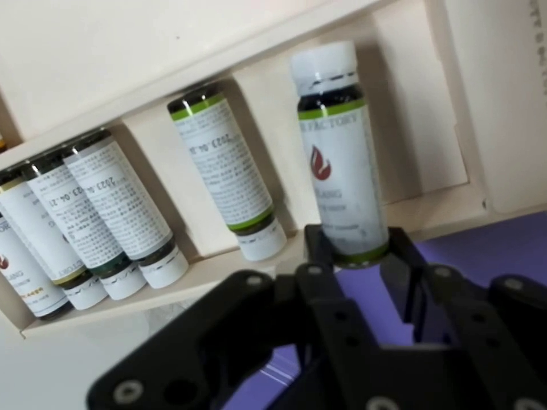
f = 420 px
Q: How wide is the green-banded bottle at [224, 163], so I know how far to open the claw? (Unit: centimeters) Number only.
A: 2.3
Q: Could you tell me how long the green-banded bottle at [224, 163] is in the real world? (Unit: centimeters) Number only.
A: 7.8
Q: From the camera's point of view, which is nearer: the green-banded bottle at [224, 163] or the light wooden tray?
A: light wooden tray
